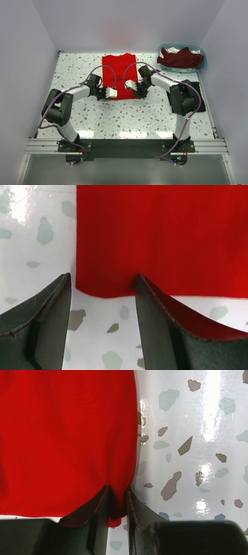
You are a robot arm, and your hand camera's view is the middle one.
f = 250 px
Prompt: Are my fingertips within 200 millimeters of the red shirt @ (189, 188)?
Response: Yes.

